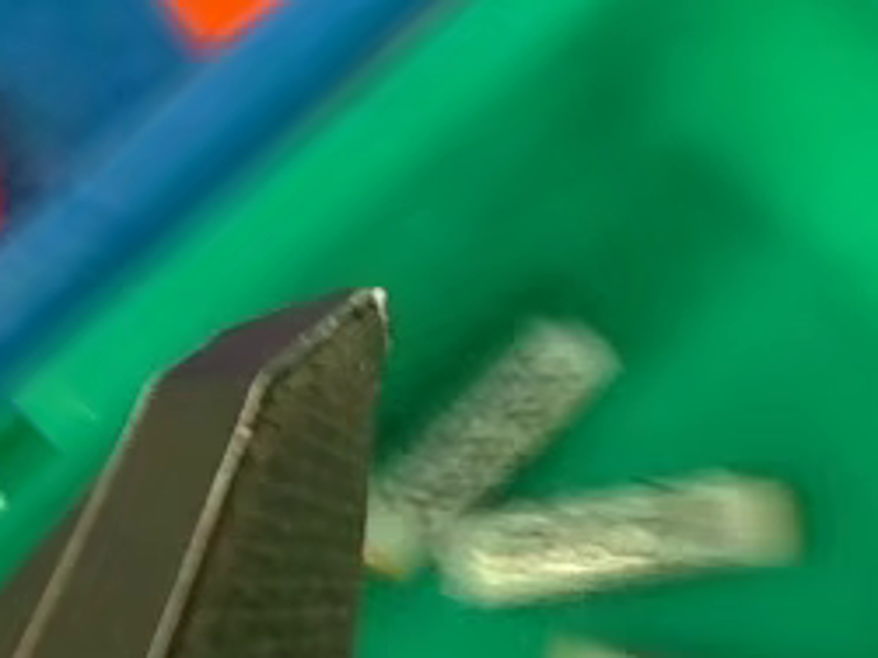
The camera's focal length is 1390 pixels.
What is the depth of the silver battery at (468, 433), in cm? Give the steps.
Real size ≈ 1.5 cm
Opposite edges: (444, 409), (513, 478)
Size in the image = √((513 - 444)² + (478 - 409)²) = 98 px
Depth = focal length × real size / size in the image = 1390 × 1.5 / 98 = 21.3 cm
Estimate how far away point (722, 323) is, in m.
0.228
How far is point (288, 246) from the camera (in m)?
0.154
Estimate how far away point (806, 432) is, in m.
0.223
